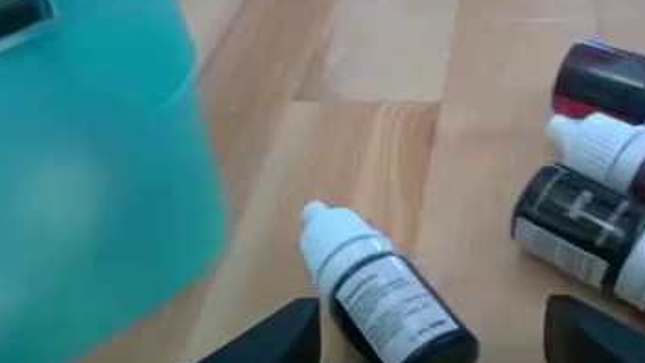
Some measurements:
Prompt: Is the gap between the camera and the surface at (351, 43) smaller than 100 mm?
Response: no

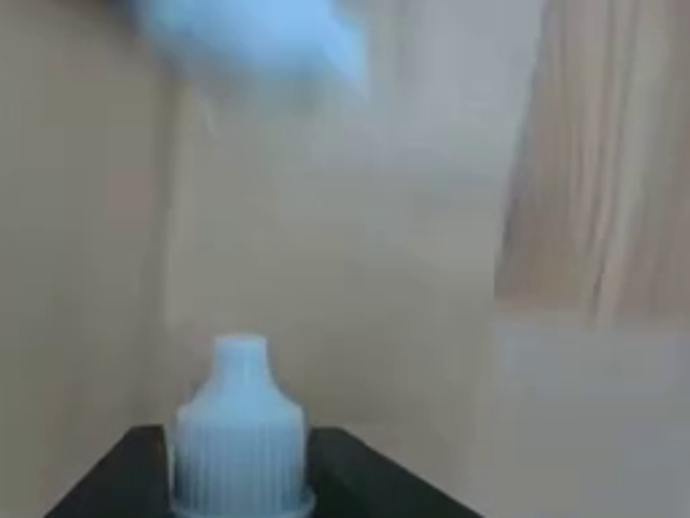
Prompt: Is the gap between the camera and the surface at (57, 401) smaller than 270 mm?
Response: yes

